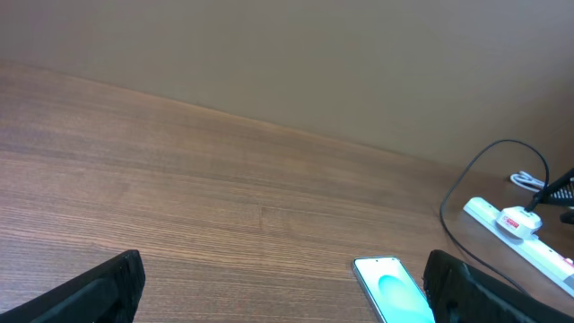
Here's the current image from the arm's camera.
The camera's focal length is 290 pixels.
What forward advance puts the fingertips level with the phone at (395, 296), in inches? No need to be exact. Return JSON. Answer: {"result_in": 6}
